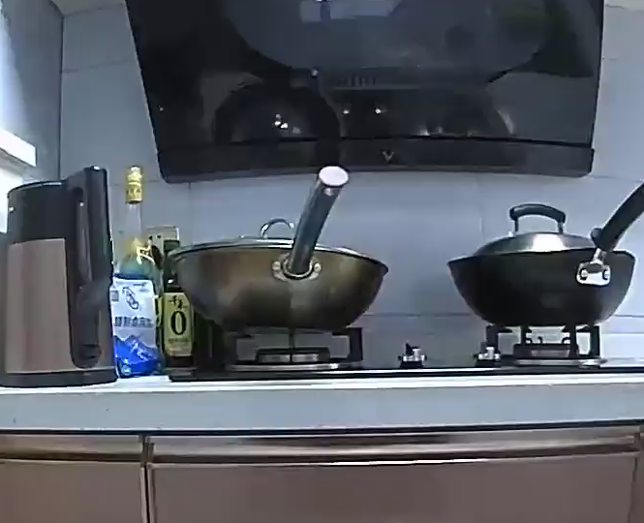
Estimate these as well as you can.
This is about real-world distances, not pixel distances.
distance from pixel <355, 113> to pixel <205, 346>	52 centimetres
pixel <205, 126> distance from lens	111 centimetres
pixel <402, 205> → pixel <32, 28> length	84 centimetres
